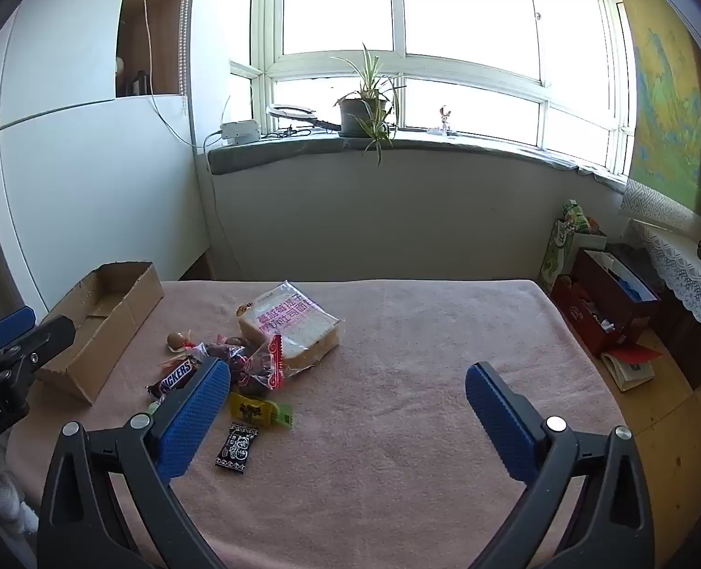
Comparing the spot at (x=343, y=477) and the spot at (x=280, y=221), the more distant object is the spot at (x=280, y=221).
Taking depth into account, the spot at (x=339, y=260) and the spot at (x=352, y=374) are 59.9 cm apart.
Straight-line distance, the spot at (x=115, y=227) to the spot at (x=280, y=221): 47.1 cm.
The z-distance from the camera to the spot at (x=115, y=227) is 44.7 cm.
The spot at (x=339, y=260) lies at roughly 86.7 cm from the camera.
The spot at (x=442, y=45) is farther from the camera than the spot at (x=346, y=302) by 66.7 cm.
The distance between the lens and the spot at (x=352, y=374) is 29.4 cm.
